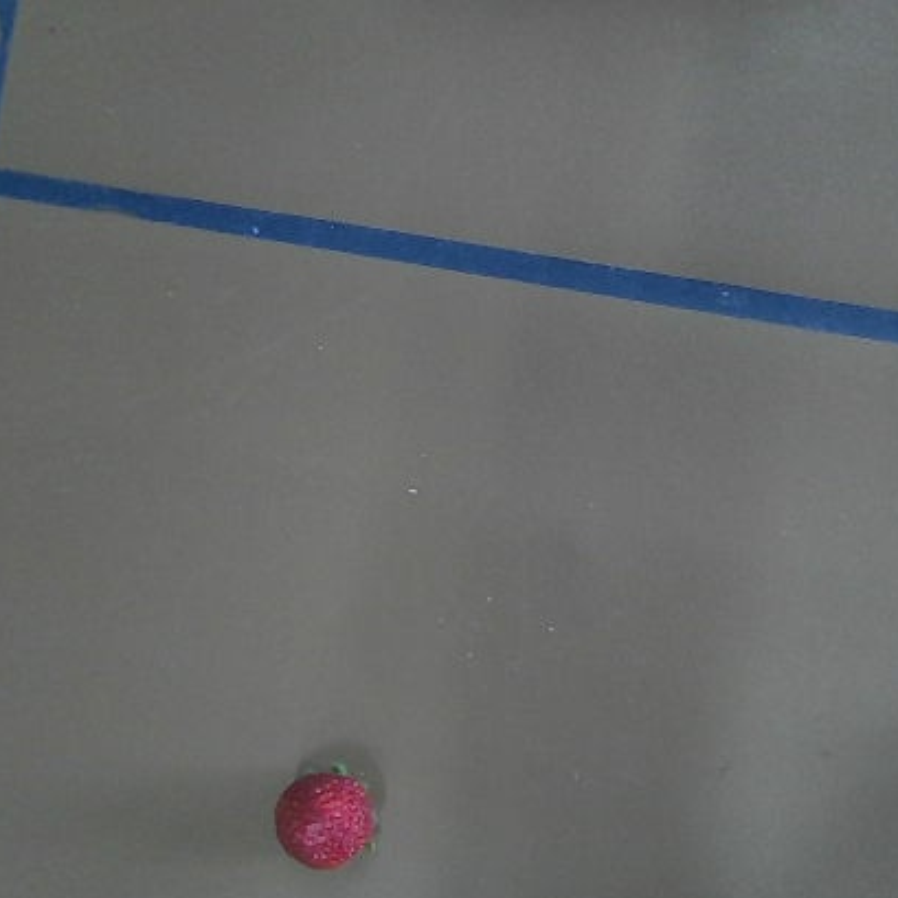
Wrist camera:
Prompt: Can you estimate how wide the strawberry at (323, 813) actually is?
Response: In reality, the strawberry at (323, 813) is 0.03 meters wide.

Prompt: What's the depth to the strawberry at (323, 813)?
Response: From the lens, the strawberry at (323, 813) is about 0.33 meters away.

